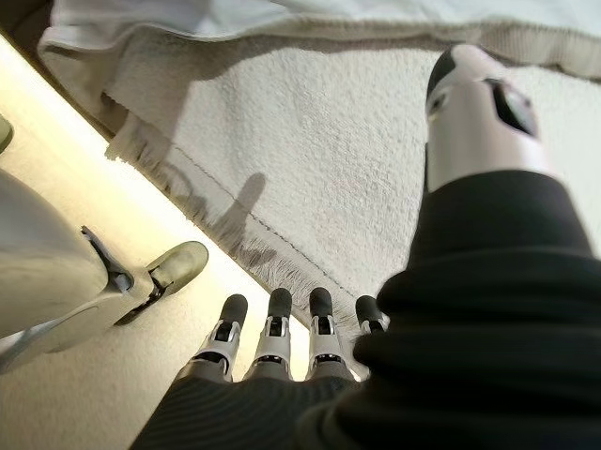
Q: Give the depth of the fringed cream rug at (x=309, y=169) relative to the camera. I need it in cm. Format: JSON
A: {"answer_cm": 28.6}
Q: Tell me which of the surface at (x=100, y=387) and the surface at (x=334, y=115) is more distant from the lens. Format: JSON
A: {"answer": "surface at (x=100, y=387)"}
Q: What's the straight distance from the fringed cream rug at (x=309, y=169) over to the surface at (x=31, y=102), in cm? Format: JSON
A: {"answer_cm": 48.8}
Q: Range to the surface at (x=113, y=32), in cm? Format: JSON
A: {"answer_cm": 23.5}
